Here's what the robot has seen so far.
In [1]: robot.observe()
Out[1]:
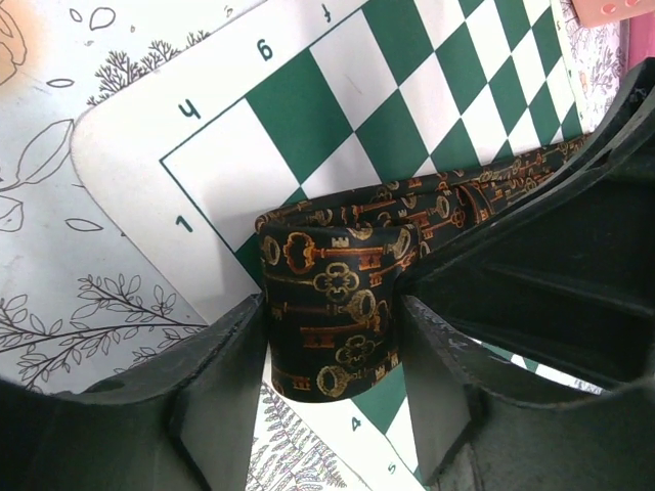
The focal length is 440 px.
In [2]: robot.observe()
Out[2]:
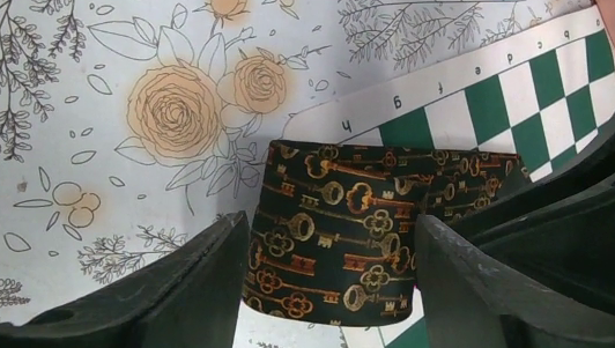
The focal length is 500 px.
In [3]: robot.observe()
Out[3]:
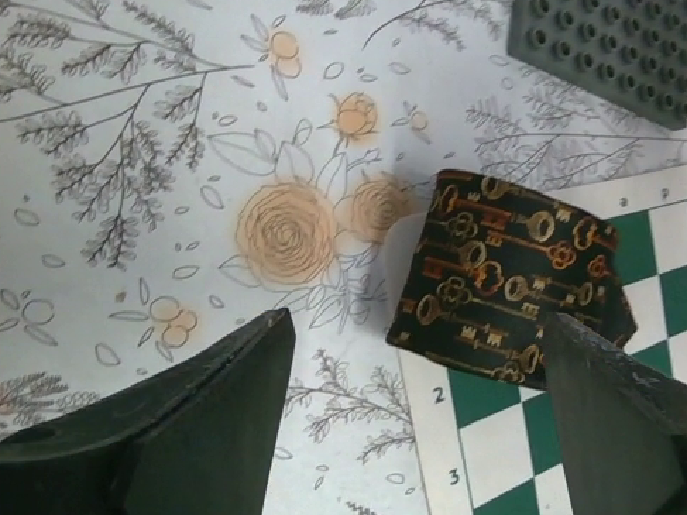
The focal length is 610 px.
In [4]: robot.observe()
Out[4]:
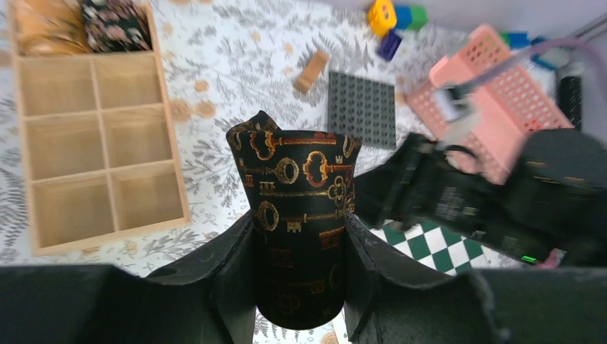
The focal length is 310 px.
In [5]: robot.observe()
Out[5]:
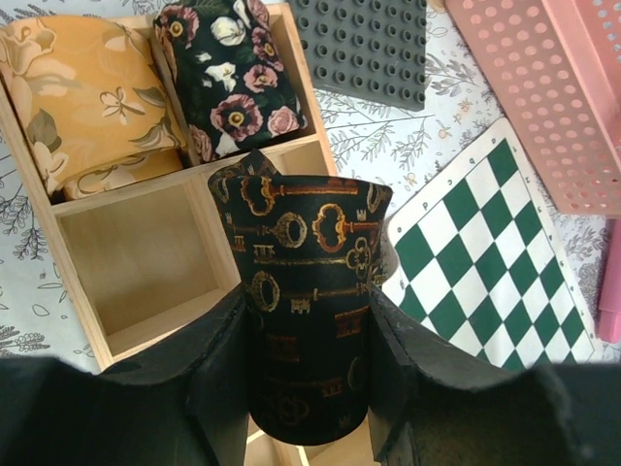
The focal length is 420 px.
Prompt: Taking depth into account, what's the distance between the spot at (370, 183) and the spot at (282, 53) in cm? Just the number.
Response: 17.1

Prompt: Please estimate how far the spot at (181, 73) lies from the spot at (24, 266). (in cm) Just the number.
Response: 13.6

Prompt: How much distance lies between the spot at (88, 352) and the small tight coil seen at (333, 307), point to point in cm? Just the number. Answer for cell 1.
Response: 6.8

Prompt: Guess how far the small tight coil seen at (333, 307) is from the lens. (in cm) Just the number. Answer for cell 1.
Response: 12.6

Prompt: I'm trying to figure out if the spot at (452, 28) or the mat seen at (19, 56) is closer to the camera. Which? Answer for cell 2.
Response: mat seen at (19, 56)

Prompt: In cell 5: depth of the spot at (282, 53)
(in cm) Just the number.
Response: 25.0

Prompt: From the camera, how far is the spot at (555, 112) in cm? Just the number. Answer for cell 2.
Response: 35.4

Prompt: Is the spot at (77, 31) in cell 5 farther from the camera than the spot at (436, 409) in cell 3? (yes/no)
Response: No.

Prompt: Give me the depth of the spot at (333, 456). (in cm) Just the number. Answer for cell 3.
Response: 23.9

